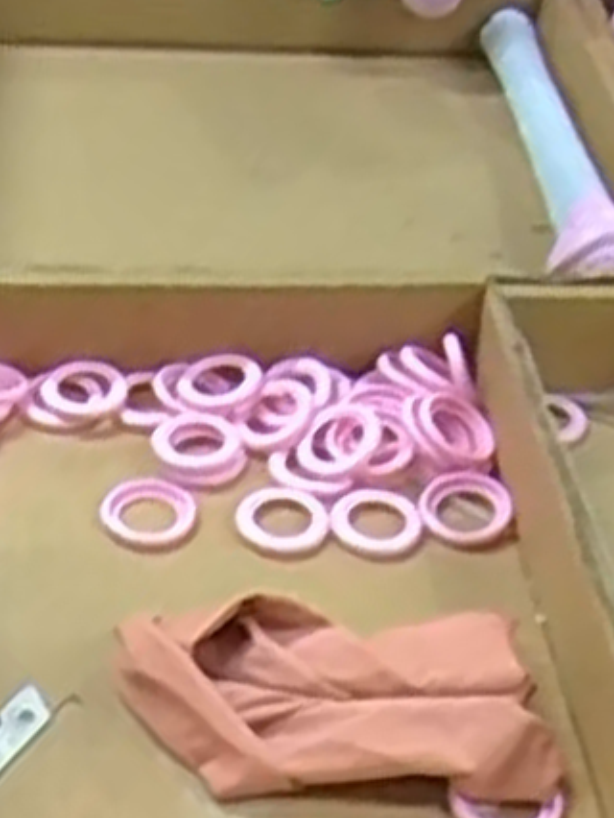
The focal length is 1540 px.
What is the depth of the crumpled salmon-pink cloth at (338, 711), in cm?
53.2
